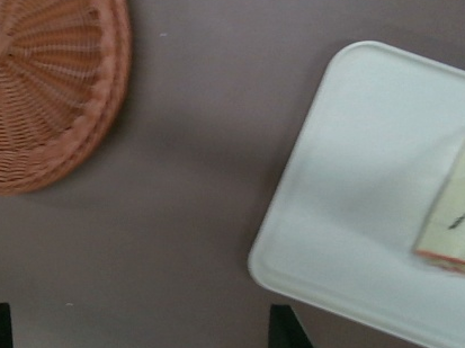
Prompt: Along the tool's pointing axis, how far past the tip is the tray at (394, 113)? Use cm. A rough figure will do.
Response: Approximately 25 centimeters

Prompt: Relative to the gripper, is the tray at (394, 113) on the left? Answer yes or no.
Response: No

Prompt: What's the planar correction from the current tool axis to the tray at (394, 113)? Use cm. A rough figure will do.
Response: Right: 22 centimeters, up: 6 centimeters

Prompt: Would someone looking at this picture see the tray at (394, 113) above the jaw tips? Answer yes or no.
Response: Yes

